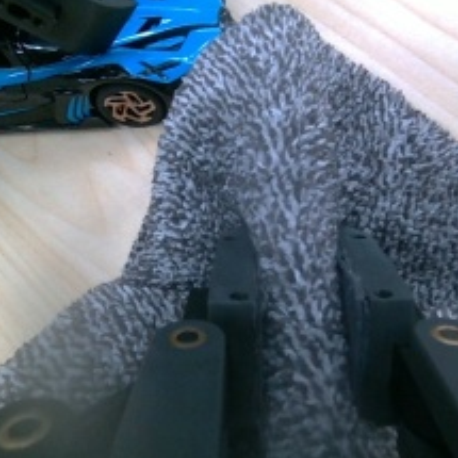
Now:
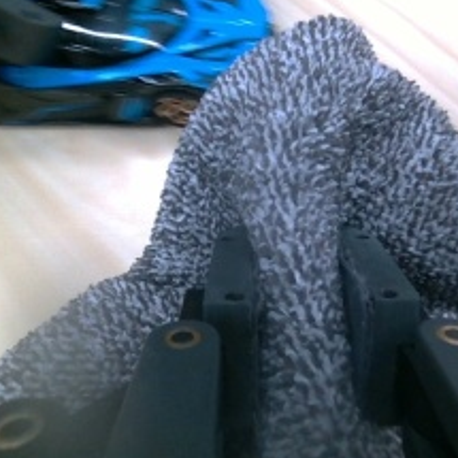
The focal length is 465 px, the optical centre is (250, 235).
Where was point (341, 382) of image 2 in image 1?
moved
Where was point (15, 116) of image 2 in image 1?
out of view
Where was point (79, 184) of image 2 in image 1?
[33, 195]
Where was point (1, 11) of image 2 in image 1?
moved
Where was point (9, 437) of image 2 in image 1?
on the gripper
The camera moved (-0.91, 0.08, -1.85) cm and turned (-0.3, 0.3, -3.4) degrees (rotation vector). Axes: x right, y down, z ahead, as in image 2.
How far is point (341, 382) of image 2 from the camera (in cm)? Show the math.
Match in image 1: it moved, so can't triangulate
Depth ~ 7.3 cm
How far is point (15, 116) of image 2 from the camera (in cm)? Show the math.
Match in image 1: out of view, so can't triangulate
Depth ~ 17.8 cm
